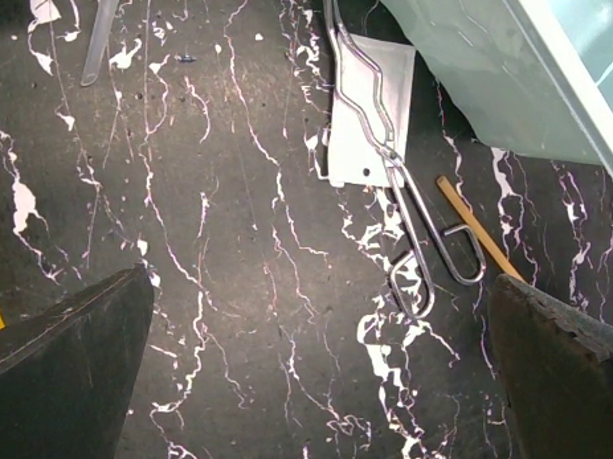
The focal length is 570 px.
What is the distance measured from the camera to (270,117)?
362 mm

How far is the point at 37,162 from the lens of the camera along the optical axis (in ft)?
1.051

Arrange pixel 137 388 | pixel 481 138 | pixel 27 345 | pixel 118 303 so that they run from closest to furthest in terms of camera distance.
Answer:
pixel 27 345, pixel 118 303, pixel 137 388, pixel 481 138

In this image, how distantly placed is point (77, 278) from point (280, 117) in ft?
0.510

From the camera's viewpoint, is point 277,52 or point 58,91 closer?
point 58,91

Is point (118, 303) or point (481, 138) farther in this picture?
point (481, 138)

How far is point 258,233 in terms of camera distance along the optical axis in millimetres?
369

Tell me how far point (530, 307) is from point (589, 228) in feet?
1.291

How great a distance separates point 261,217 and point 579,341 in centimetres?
28.4

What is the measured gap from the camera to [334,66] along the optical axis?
1.222ft

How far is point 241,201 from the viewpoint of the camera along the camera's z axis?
362 mm

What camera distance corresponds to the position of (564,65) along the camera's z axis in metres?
0.258

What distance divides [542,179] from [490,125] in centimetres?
9.6

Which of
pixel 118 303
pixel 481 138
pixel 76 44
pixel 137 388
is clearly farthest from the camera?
pixel 481 138

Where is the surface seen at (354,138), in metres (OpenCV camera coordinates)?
(0.032, -0.061, 0.380)

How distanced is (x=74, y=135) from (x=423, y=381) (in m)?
0.291

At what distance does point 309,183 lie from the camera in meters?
0.376

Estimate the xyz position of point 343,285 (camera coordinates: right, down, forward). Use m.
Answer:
(0.026, 0.038, 0.393)

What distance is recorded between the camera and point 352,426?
0.409 m

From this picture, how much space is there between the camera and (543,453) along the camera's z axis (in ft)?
0.366

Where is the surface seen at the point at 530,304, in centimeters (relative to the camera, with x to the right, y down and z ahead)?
(4.7, 1.6, 11.8)

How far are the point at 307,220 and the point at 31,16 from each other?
19.9 cm
